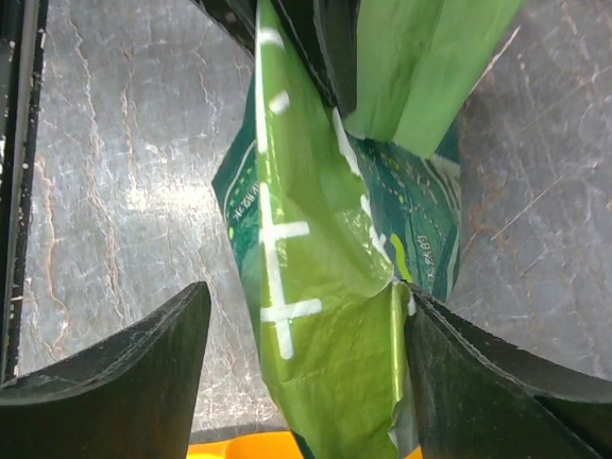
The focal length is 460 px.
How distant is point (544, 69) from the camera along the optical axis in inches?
11.73

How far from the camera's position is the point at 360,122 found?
0.483 ft

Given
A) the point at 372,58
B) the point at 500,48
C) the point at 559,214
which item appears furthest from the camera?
the point at 500,48

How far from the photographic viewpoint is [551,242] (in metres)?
0.279

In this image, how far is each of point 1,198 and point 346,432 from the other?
1.012 feet

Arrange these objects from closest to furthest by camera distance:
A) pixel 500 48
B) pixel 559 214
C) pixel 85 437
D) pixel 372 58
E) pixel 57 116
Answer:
pixel 85 437, pixel 372 58, pixel 559 214, pixel 500 48, pixel 57 116

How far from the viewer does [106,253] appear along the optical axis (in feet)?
0.997

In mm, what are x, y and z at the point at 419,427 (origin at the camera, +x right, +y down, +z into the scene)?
(30, 53, 121)

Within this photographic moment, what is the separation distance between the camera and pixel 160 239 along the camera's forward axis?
30.2cm

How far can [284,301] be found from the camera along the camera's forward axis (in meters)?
0.105

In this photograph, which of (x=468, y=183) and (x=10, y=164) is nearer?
(x=468, y=183)

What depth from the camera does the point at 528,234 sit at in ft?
0.922

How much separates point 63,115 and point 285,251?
0.288 m

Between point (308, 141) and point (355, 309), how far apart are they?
45 mm

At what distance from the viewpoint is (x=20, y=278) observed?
12.09 inches

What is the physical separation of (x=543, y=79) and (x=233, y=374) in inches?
10.80

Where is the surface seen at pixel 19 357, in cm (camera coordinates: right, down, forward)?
(-18.8, 8.4, 29.7)

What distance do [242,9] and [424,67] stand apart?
2.71 inches

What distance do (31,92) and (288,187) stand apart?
0.307 m

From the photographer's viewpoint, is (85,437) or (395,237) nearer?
(85,437)

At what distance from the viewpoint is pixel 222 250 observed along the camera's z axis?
11.69 inches

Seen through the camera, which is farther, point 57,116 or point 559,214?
point 57,116

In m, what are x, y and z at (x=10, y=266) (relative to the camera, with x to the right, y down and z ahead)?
(-0.201, 0.025, 0.309)
